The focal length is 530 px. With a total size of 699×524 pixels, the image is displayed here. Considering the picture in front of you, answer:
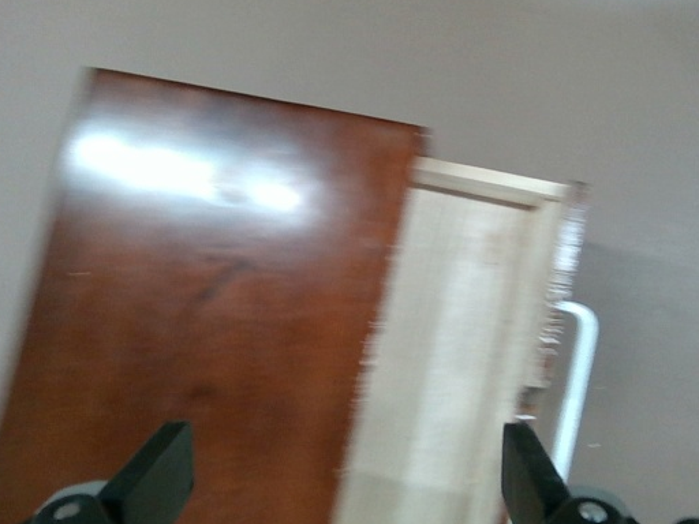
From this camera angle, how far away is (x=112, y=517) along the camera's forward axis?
0.120m

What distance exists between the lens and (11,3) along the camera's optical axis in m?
0.679

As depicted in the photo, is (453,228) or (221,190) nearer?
(221,190)

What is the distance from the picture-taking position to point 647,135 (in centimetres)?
50.9

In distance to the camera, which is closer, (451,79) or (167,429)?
(167,429)

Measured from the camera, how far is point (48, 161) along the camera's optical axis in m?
0.654

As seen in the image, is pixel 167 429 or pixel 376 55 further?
pixel 376 55

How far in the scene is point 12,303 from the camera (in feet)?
2.140

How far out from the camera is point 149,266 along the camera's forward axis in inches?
14.91

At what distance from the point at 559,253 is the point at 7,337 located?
0.633m

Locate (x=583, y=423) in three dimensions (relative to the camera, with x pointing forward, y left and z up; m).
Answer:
(0.505, -0.229, -0.158)

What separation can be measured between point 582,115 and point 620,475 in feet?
1.173

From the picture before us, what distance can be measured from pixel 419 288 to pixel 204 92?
0.719 ft

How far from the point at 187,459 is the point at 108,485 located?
33 mm

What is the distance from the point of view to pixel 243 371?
0.359 meters

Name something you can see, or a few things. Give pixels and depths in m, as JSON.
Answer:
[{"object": "box", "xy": [200, 326], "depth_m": 0.367}, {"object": "drawer tray", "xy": [464, 354], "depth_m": 0.414}]

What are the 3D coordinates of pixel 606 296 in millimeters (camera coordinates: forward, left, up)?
(508, -254, -34)

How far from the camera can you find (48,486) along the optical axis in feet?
1.261
